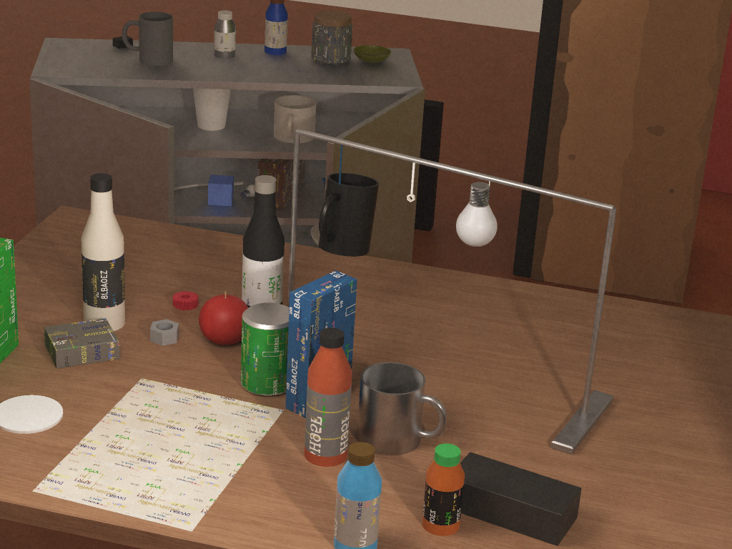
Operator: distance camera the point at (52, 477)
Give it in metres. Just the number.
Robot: 1.81
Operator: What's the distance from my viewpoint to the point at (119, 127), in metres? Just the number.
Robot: 2.86
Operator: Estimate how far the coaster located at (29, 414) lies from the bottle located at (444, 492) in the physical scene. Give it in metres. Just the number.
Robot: 0.57
